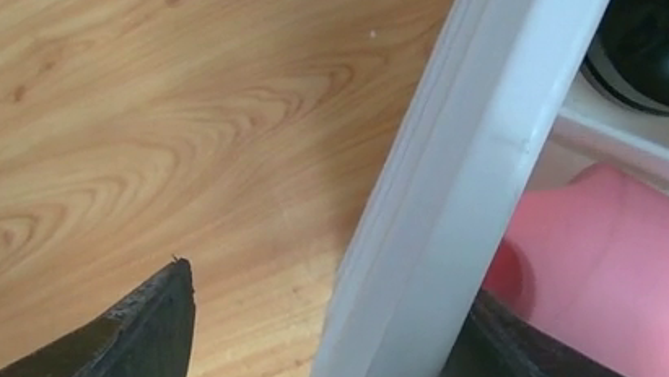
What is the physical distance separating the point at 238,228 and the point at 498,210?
0.910ft

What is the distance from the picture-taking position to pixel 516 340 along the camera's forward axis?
0.337ft

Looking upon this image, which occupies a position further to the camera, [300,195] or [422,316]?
[300,195]

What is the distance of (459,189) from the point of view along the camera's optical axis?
0.325 feet

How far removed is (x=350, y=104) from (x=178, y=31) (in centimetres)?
9.6

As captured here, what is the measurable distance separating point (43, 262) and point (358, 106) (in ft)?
0.62

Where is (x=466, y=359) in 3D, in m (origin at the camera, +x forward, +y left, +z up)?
(0.116, -0.022, -0.028)

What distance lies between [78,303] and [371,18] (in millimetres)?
216

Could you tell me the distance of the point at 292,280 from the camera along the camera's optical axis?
1.204 ft

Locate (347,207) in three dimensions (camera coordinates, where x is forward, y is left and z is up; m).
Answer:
(0.362, -0.006, -0.010)

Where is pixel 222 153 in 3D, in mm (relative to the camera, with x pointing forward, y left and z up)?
(363, 58, 18)

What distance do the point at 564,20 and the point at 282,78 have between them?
10.73 inches

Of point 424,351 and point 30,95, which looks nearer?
point 424,351

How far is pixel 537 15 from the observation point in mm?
94

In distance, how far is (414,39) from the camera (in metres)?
0.35

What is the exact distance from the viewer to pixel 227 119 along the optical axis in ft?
1.19

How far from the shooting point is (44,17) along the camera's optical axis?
1.187 ft

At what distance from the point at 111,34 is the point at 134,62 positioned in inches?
0.73

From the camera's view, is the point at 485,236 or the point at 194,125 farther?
the point at 194,125

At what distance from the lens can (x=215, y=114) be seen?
1.186 feet

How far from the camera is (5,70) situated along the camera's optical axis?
36.6cm
